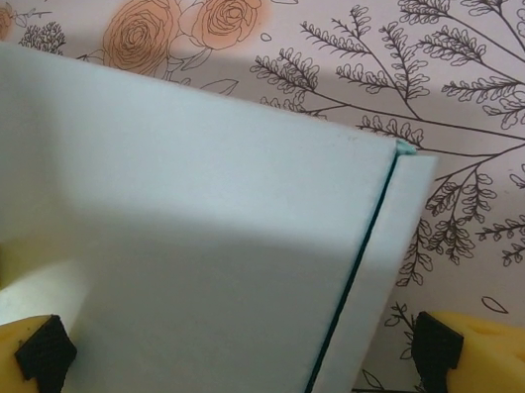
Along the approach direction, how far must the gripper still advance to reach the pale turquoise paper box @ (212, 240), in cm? 0.8
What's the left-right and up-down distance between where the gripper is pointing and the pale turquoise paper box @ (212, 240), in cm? left by 0.7, up by 2.1
